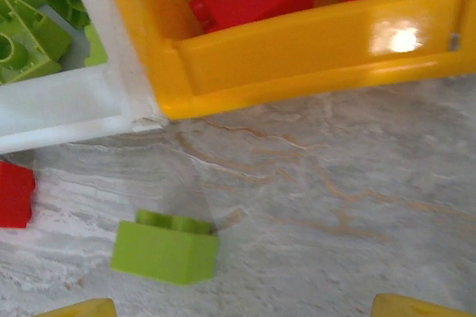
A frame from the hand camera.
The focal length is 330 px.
Q1. Which side, left or right, should the arm veer to avoid clipping the white bin at (44, 124)?
A1. right

Q2. If this photo were placed immediately to the right of another photo, would the white bin at (44, 124) be closer to the join than to this photo's outer edge?
A2. yes

Q3. Looking at this photo directly, which side of the picture is the green lego at (165, 248) on, left or right?
A3. left

